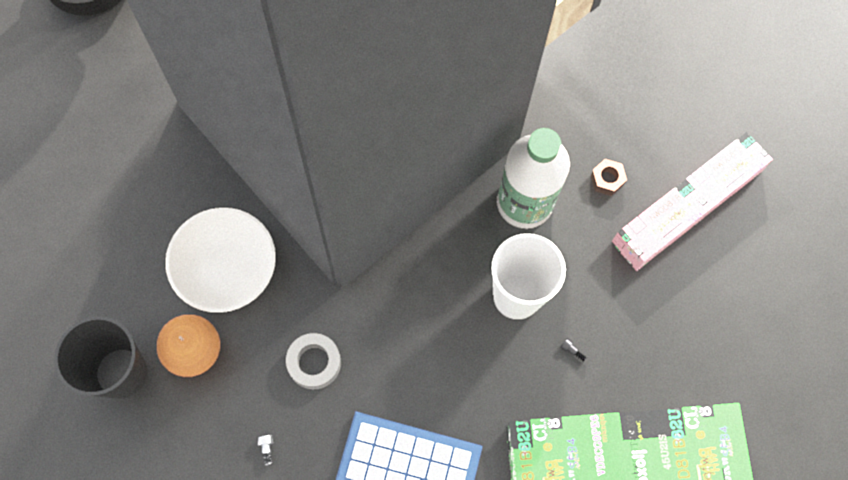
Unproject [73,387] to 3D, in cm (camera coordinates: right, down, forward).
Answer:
(-32.2, 13.5, 90.8)

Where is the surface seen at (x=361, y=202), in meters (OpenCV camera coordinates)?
(-0.054, -0.032, 0.856)

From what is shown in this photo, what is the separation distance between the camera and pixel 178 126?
1087 millimetres

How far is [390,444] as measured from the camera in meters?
0.968

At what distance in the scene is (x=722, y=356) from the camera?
101.8 cm

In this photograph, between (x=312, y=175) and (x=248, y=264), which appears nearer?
(x=312, y=175)

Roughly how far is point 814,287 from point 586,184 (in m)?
0.262

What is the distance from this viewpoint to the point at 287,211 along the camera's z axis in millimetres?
952

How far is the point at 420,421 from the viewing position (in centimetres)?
99.3

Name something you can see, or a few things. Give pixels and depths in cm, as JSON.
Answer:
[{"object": "cup", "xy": [526, 274], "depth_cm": 102.8}, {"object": "box", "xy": [691, 201], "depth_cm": 103.4}]

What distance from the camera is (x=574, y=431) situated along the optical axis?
966mm

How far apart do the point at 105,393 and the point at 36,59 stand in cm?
42.2

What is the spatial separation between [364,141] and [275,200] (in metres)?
0.247

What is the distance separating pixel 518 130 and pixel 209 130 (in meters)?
0.321

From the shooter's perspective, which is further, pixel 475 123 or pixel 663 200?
pixel 663 200

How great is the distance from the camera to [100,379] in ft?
3.268

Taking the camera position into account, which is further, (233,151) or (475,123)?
(233,151)

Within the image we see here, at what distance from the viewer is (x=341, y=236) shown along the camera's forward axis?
0.891m
